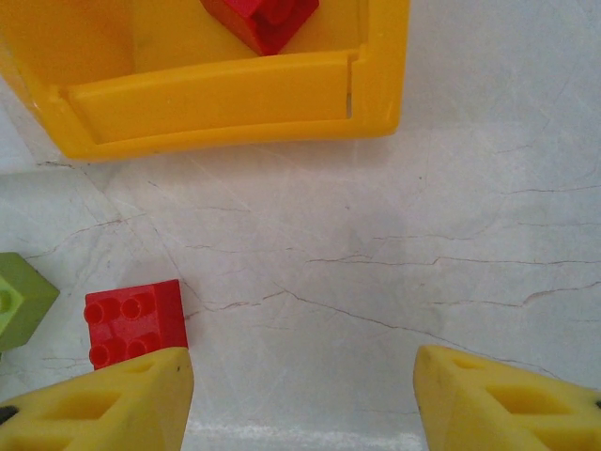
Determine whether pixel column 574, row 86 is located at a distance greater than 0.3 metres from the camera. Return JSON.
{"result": false}
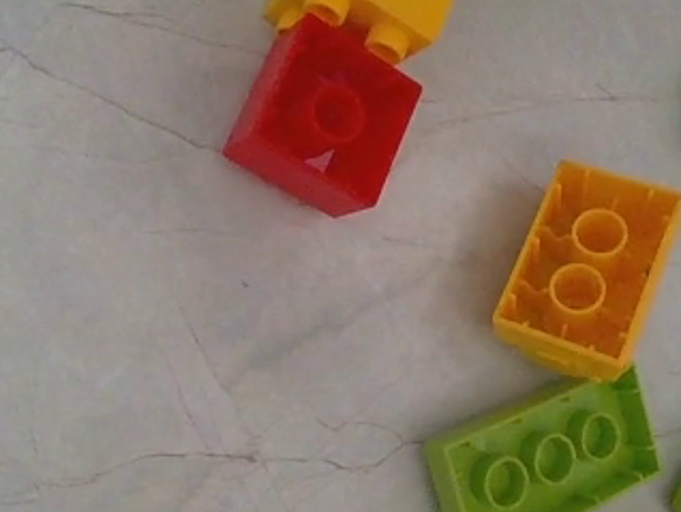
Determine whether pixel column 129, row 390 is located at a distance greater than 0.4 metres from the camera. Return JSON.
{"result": false}
